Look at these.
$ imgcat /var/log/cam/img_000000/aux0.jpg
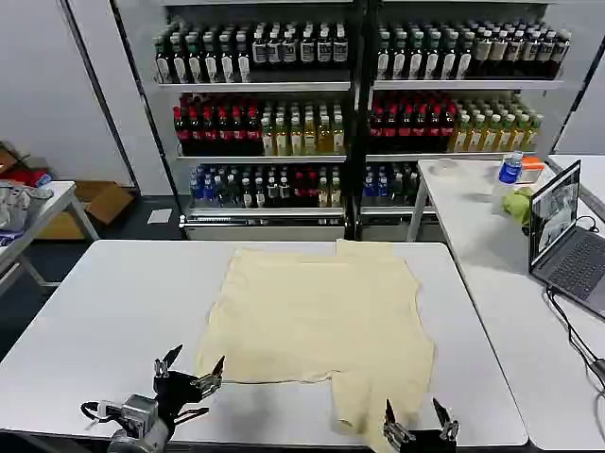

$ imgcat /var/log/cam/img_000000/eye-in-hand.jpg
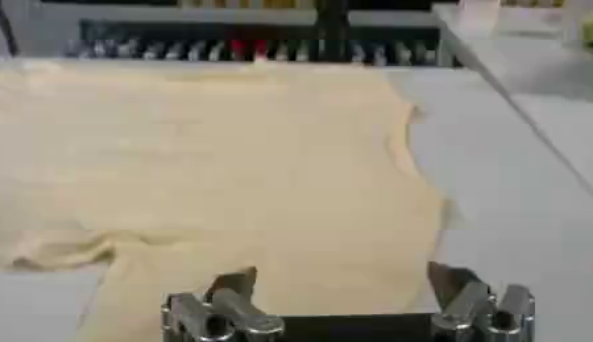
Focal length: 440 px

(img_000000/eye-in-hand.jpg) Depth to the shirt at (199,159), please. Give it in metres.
It's 0.417 m away.
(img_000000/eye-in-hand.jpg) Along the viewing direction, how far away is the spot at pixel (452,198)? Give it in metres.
Roughly 0.363 m from the viewpoint.
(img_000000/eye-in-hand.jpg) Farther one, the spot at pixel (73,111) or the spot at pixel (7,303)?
The spot at pixel (73,111), by depth.
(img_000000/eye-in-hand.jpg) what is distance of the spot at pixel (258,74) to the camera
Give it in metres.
0.605 m.
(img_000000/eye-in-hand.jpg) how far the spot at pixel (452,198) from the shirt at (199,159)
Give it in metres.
Somewhere around 0.232 m.
